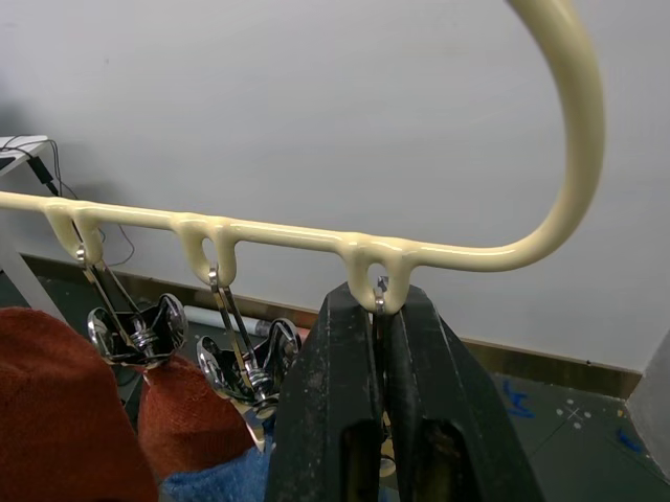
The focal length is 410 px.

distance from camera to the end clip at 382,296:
3.2 in
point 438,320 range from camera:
3.0 in
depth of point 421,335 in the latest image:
2.9 in
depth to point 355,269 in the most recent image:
3.2 in
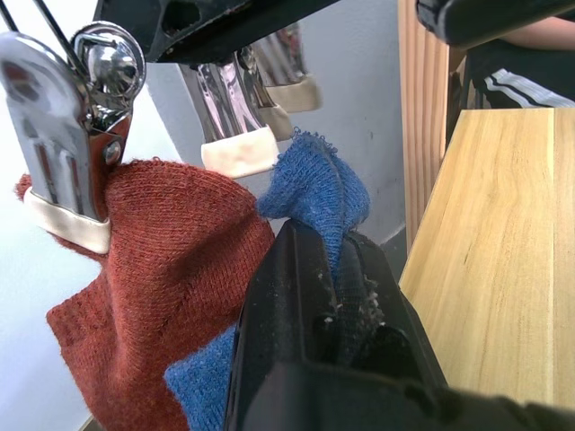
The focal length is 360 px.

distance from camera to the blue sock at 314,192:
3.4 in
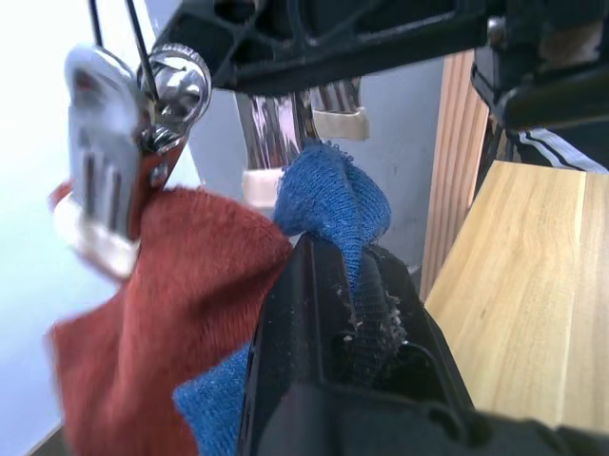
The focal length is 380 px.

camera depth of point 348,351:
2.3 in
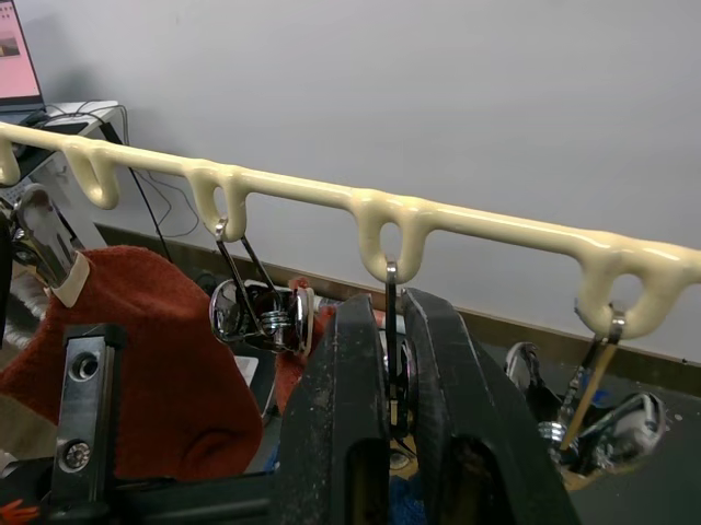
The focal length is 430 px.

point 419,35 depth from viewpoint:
28.4 in
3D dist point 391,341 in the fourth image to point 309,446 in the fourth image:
1.6 in
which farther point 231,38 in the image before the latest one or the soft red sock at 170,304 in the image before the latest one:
the soft red sock at 170,304 in the image before the latest one
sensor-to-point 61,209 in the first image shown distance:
3.9 in
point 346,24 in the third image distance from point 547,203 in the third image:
13.1 in
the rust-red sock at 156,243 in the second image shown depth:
3.5 in
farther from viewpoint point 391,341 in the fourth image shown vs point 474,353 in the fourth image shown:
point 391,341 in the fourth image shown
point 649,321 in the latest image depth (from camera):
4.2 in
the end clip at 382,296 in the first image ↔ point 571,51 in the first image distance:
2.0 in
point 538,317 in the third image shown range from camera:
9.7 in
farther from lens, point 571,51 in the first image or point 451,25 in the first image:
point 451,25 in the first image
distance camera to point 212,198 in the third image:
3.7 in
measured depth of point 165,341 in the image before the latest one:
3.5 in
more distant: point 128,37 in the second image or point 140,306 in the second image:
point 140,306 in the second image
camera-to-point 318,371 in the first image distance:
2.6 in
